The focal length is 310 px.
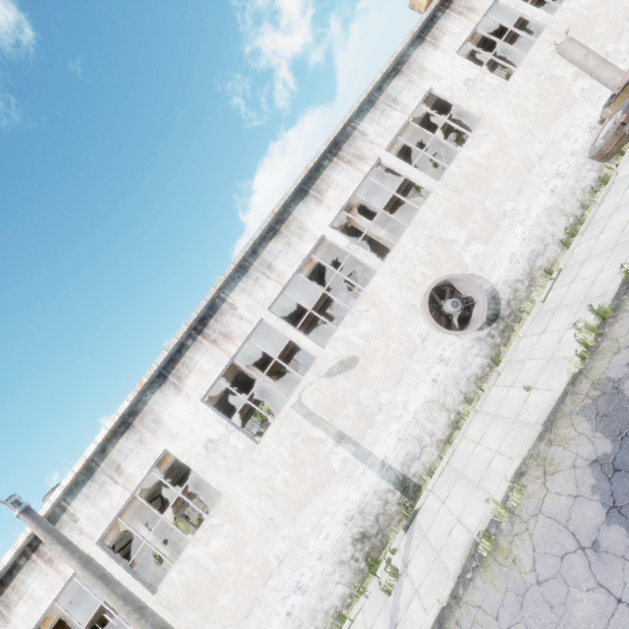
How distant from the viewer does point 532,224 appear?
485 inches

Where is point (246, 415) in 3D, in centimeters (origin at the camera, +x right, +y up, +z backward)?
(-628, -927, -2894)

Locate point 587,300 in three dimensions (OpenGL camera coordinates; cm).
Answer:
(769, 40, -887)

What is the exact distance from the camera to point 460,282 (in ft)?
38.0

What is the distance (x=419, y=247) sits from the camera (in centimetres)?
1225

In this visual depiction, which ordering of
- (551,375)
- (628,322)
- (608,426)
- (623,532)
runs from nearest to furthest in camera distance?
1. (623,532)
2. (608,426)
3. (628,322)
4. (551,375)

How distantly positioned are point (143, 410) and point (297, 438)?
5.65 metres

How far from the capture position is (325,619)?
397 inches

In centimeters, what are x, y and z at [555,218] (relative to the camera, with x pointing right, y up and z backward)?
(946, 376, -1233)

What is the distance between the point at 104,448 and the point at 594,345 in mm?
15175

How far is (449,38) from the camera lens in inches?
548

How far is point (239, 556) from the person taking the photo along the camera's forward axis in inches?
412

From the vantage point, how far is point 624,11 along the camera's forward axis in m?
14.0

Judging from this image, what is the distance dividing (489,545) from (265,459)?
695cm

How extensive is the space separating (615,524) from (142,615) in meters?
8.63

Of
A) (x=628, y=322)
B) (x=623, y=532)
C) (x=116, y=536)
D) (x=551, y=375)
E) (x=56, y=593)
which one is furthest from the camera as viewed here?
(x=116, y=536)

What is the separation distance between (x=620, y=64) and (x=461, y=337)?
14.1 metres

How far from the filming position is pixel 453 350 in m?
11.5

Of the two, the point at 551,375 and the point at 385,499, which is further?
the point at 385,499

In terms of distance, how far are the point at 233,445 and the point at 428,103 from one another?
19.0 m

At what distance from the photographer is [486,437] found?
9.12 metres

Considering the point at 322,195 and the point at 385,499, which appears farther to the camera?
the point at 322,195

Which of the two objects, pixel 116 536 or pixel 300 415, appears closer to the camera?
pixel 300 415
